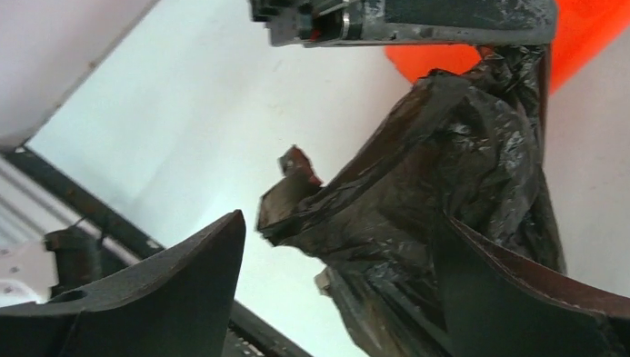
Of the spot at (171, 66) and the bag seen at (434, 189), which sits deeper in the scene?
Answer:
the spot at (171, 66)
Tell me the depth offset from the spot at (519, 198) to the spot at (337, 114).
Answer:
43.0 centimetres
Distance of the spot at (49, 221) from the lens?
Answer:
57.8 centimetres
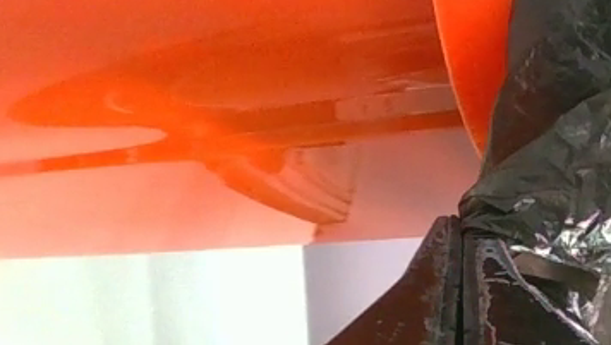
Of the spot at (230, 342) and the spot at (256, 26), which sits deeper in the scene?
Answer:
the spot at (230, 342)
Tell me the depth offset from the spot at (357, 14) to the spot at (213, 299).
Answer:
54.9 centimetres
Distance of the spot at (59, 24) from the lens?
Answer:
22.2 centimetres
